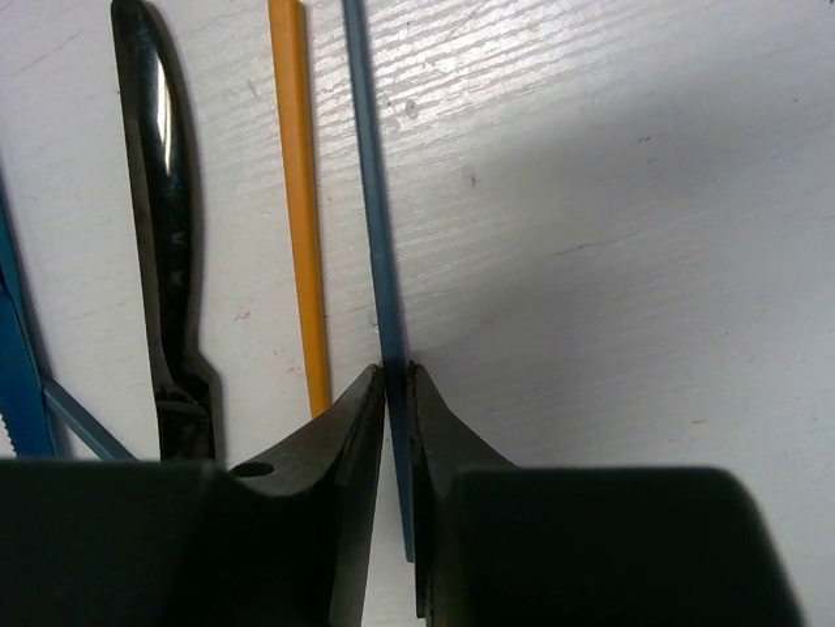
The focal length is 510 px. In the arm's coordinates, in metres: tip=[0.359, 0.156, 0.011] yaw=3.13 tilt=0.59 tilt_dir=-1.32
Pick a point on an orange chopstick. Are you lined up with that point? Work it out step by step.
Orange chopstick: pixel (303, 169)
Spot straight below the gripper: (396, 378)
Offset right in the picture ≈ -0.023 m
Offset up in the picture ≈ 0.058 m
Picture right, in the arm's axes = (cos(yaw), sin(yaw)) = (cos(3.13), sin(3.13)) = (-1.000, 0.012)
Picture up, in the arm's axes = (-sin(yaw), cos(yaw)) = (-0.012, -1.000)
Move = offset right × picture right + offset up × picture up = -0.023 × (-1.000, 0.012) + 0.058 × (-0.012, -1.000) = (0.022, -0.058) m
Goal = tip + move = (0.359, 0.156) + (0.022, -0.058) = (0.381, 0.098) m
Distance to move = √(0.022² + (-0.058)²) = 0.062 m
Lined up (within 0.02 m)? 0.062 ≥ 0.02, so no
